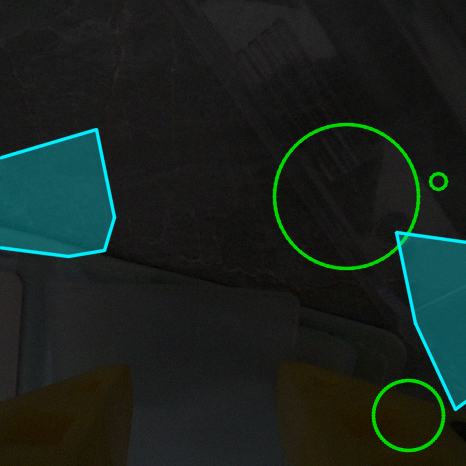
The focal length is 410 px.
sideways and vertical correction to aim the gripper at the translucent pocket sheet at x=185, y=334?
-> 0.4 cm left and 0.5 cm up
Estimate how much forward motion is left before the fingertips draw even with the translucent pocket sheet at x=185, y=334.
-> 1.0 cm
